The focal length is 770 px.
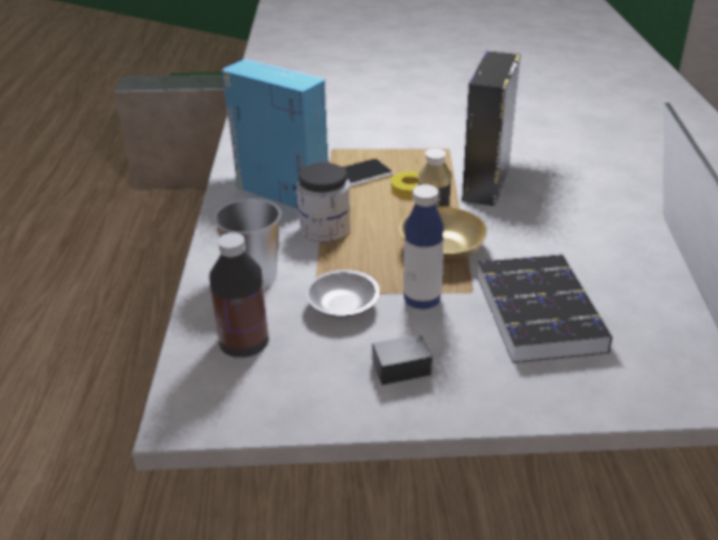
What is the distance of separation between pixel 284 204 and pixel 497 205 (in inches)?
13.85

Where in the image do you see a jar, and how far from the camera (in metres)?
(323, 202), 1.141 metres

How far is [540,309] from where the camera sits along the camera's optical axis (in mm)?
999

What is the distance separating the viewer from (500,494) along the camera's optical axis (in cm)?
183.2

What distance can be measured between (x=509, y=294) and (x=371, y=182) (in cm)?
40.5

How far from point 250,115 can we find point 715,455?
4.736ft

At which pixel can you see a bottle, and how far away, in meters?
(424, 250), 0.993 meters

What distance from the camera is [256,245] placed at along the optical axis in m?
1.039

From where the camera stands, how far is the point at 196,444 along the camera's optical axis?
33.98 inches

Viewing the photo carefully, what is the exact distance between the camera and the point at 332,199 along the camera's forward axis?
1.141 metres

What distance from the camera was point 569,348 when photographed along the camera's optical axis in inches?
37.69

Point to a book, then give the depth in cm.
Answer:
(541, 309), 99.9 cm

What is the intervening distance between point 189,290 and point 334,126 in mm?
571

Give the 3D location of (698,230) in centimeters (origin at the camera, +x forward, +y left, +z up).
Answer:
(102.6, -45.7, 5.3)

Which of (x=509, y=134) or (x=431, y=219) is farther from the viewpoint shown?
(x=509, y=134)

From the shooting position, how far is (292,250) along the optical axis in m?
1.173

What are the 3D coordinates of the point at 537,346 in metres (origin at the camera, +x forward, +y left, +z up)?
(0.949, -0.220, -0.094)

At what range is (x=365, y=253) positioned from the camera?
1162 millimetres

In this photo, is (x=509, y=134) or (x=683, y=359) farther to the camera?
(x=509, y=134)
